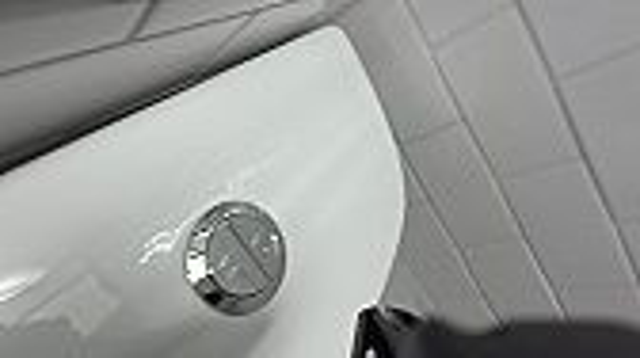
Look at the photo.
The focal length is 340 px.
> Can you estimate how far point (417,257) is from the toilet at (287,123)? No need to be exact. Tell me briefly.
From the toilet at (287,123) to point (417,257) it is 313 millimeters.
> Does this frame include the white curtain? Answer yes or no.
No.
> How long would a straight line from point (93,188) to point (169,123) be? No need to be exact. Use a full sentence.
A string stretched from point (93,188) to point (169,123) would measure 52 millimeters.
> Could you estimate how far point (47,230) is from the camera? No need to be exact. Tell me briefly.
The range from the camera to point (47,230) is 134 millimeters.
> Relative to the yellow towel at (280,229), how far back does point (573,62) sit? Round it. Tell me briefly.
I don't see a yellow towel.
